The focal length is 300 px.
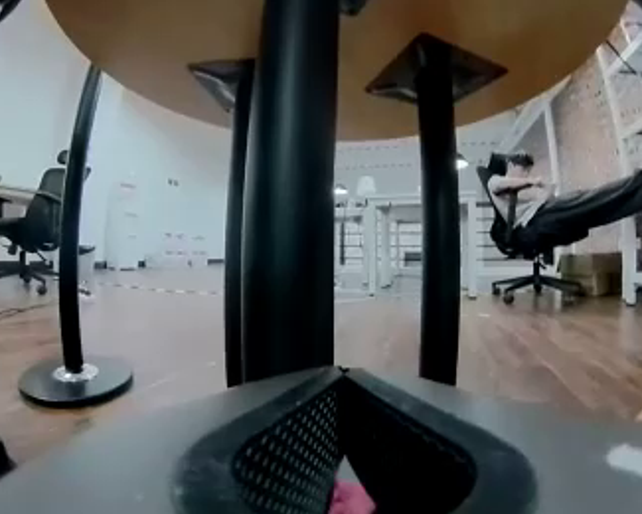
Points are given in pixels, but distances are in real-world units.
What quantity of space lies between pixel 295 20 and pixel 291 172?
0.135 m

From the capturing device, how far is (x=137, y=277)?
2.890 meters

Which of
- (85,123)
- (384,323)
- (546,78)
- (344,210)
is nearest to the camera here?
(546,78)

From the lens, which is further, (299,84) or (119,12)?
(119,12)

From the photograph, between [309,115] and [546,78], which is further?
[546,78]

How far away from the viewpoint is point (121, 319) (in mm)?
1269

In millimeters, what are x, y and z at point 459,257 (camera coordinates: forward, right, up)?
(535, 262, -5)

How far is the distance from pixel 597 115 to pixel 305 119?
11.614 ft

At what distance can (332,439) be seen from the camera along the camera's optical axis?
0.103m

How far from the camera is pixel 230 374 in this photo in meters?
0.600

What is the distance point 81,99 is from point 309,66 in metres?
0.752

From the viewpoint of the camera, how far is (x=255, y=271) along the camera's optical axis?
8.51 inches

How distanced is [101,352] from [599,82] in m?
4.110

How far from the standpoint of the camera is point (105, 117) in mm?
3119

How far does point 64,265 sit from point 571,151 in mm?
4216

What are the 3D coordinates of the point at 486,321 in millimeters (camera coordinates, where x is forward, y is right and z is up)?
(1341, 806, -330)

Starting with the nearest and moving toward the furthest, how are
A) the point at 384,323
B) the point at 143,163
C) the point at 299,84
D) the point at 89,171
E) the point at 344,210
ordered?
the point at 299,84, the point at 384,323, the point at 89,171, the point at 344,210, the point at 143,163

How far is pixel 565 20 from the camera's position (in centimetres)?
29.3

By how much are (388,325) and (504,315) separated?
652 millimetres

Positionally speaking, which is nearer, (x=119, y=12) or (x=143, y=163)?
(x=119, y=12)

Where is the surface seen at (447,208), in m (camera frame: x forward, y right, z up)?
(0.529, 0.239, 0.089)

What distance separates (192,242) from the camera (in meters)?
4.509

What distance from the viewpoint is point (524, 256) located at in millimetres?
1742
